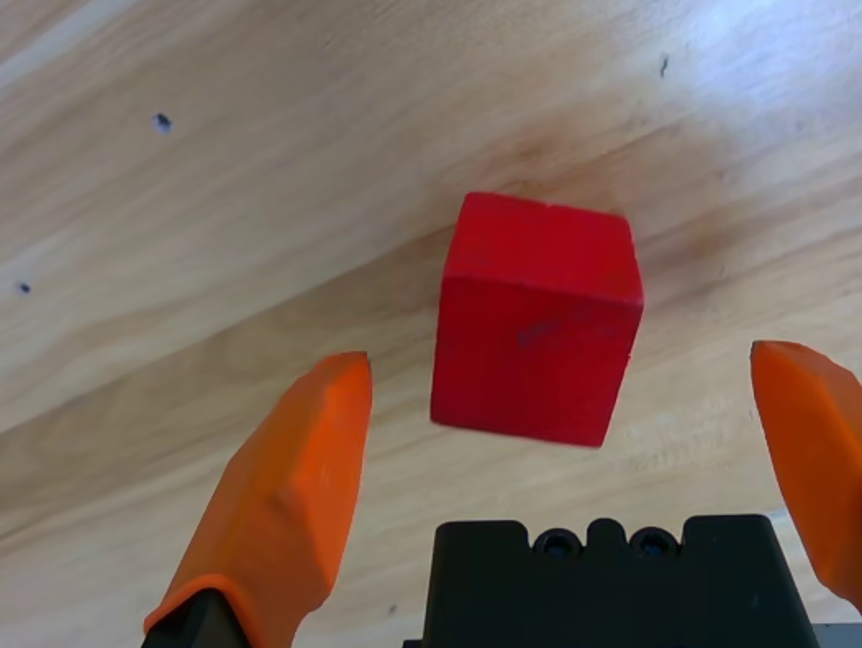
**How long is the red cube @ (x=536, y=317) please? Reply in plain English.**
Tip to tip, the red cube @ (x=536, y=317) measures about 2.1 inches.

**the red cube @ (x=536, y=317) how wide
Reply in plain English.**
The breadth of the red cube @ (x=536, y=317) is about 1.5 inches.

**Report the depth value at the red cube @ (x=536, y=317). Reply in plain English.**
The image puts the red cube @ (x=536, y=317) at a depth of 5.0 inches.

